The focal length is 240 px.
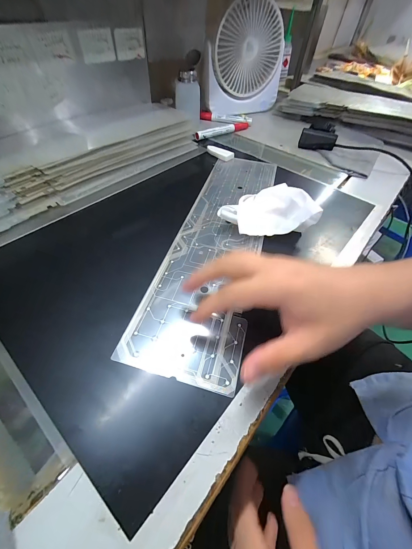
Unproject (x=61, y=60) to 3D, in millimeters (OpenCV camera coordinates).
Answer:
(-222, -330, 366)

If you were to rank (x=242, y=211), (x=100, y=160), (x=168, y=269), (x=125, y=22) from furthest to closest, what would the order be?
1. (x=125, y=22)
2. (x=100, y=160)
3. (x=242, y=211)
4. (x=168, y=269)

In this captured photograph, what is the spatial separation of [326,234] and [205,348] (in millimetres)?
240

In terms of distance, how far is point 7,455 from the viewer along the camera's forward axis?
0.560 feet

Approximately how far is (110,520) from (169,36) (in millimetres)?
898

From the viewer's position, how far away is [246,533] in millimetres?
194

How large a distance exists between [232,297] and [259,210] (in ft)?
0.546

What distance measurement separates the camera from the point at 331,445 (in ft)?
1.067

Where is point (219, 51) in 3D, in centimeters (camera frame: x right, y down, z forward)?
(2.9, -47.1, 50.1)

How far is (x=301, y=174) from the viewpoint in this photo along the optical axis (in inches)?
17.46

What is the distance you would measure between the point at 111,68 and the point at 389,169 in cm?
54.6

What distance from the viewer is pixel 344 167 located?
46.4 cm

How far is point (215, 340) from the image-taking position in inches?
8.82

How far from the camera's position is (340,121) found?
1.819ft

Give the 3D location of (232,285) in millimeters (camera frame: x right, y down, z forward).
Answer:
(21, 9, 192)

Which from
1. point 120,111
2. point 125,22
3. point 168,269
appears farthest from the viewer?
point 125,22

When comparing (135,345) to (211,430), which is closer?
(211,430)

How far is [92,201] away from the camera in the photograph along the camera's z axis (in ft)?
1.181

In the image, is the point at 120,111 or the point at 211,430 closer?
the point at 211,430

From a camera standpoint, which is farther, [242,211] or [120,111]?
[120,111]

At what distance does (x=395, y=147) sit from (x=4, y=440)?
76.6cm

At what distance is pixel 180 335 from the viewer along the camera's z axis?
22.7 cm

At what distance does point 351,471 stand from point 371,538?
0.054m
